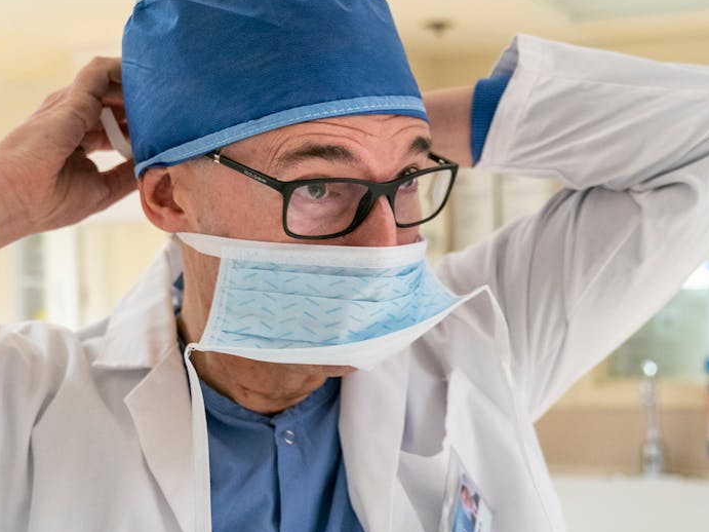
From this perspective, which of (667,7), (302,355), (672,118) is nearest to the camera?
(302,355)

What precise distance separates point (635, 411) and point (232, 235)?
1.53 meters

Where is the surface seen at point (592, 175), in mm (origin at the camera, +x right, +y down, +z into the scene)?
(250, -95, 1201)

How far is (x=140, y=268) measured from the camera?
2739 millimetres

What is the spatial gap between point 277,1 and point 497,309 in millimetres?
333

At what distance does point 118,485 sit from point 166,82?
36 centimetres

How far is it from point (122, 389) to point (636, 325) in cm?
55

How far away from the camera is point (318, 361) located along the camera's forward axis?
978 millimetres

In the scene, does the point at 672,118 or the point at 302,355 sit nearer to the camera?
the point at 302,355

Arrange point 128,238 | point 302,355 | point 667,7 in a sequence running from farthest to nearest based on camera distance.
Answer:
point 128,238 → point 667,7 → point 302,355

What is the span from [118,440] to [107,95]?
0.36 meters

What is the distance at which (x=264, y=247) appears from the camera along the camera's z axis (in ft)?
3.33

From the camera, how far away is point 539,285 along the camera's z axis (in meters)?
1.20

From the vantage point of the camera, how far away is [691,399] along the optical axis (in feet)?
7.60

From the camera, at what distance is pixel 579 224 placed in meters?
1.21

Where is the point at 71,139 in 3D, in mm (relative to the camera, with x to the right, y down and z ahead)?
(-263, -117, 1106)

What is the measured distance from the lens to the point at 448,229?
2531 mm

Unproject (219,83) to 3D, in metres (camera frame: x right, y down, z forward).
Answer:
(-0.12, -0.16, 1.03)

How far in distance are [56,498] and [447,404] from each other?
37 centimetres

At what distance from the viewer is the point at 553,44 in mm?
1167

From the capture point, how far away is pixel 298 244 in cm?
101

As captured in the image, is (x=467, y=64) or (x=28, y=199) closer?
(x=28, y=199)
